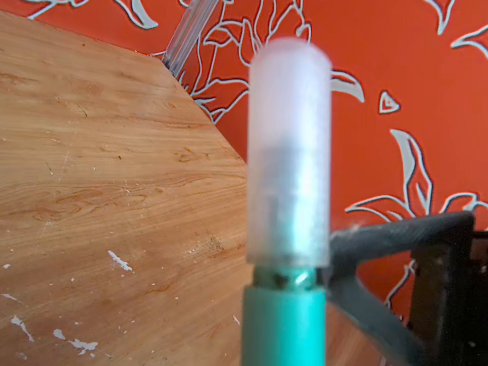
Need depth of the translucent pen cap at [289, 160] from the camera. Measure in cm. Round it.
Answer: 6
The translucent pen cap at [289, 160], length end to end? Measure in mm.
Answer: 36
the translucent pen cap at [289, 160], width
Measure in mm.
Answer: 14
